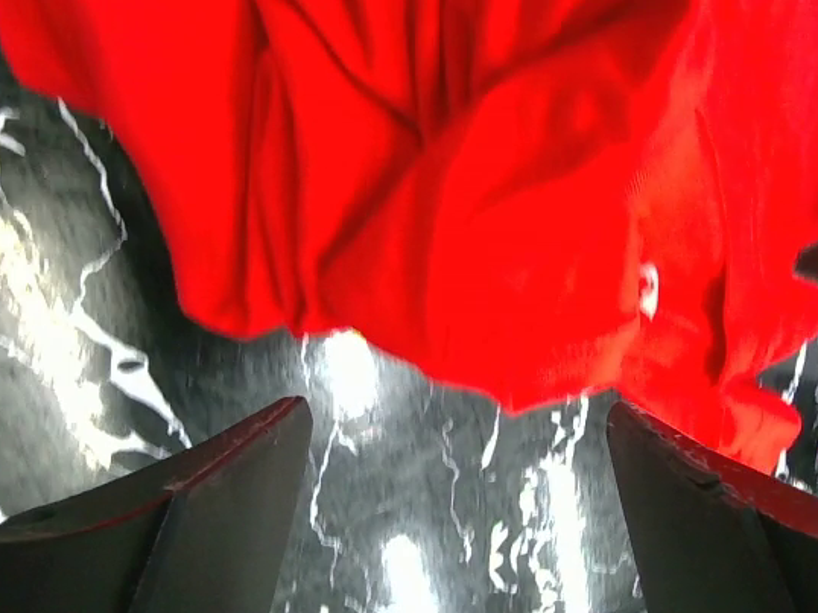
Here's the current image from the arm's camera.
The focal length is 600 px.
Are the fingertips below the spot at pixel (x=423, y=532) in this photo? no
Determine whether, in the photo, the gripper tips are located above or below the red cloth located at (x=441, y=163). below
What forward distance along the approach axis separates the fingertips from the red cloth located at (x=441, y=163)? ~4.2 cm
